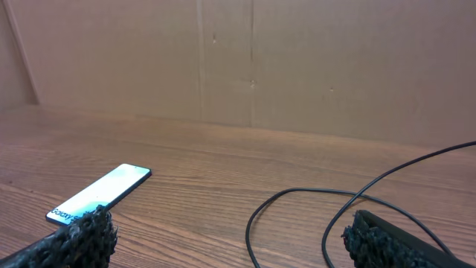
The phone sits three hundred eighty-four millimetres from the gripper's fingertips.
